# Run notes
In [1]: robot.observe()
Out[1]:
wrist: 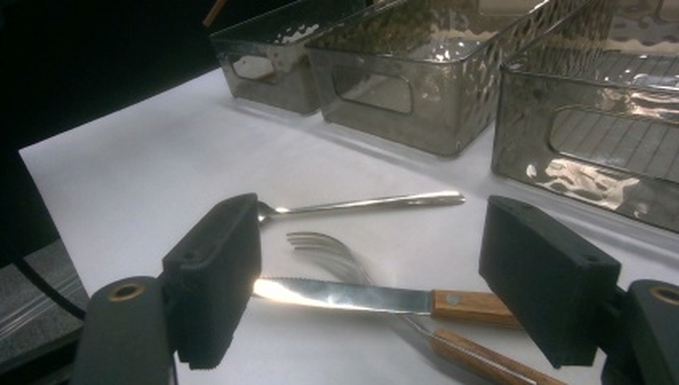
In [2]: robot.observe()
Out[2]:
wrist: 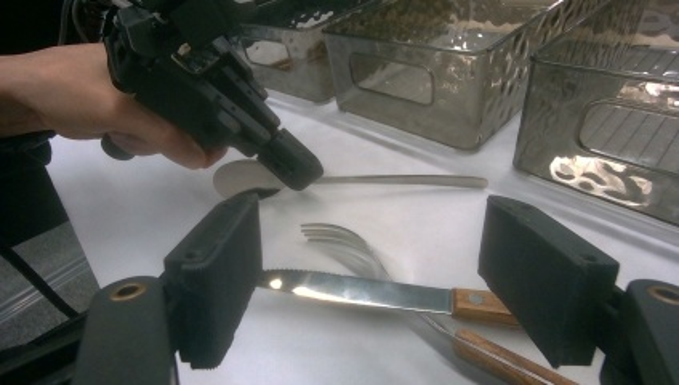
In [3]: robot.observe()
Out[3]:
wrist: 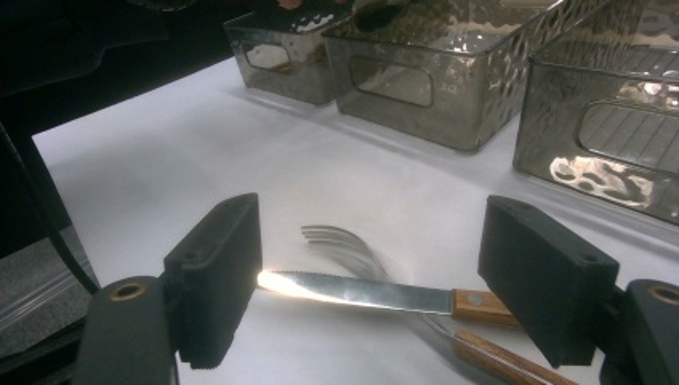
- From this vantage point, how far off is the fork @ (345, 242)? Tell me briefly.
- About 21.5 cm from the camera.
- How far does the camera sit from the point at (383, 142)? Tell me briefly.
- Around 29.7 cm.
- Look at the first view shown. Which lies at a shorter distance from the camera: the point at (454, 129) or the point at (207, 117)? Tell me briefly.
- Closer: the point at (454, 129)
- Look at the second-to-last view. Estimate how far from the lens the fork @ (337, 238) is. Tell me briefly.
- Depth: 21.6 cm.
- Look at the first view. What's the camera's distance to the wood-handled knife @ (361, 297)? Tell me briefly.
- 17.0 cm.
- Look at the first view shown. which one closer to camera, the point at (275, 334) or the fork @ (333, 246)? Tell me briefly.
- Pretty sure it's the point at (275, 334).
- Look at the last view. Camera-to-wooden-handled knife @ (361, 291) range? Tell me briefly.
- Close to 16.7 cm.
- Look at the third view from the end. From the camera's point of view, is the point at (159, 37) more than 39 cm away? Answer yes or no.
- Yes
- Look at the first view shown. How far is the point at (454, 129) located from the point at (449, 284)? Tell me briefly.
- Roughly 12.0 cm.
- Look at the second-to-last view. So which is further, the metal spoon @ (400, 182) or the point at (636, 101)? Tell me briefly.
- The metal spoon @ (400, 182).
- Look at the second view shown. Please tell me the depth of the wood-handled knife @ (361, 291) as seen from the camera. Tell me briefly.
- Around 16.6 cm.
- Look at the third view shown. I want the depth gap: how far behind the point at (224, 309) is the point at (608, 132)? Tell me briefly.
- It's 11.5 cm farther away.
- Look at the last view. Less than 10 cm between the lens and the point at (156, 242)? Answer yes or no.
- No
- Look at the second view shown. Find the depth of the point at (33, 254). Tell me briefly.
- 123.9 cm, roughly.
